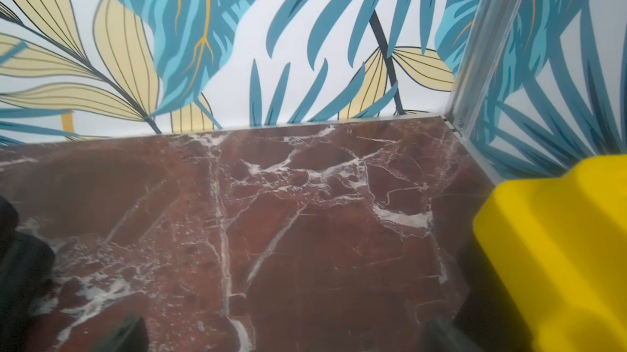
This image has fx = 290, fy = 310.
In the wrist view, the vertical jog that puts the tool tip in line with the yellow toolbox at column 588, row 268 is 0.5 cm up.
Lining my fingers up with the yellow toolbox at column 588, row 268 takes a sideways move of 11.8 cm to the right.
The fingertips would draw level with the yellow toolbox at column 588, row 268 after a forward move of 2.1 cm.
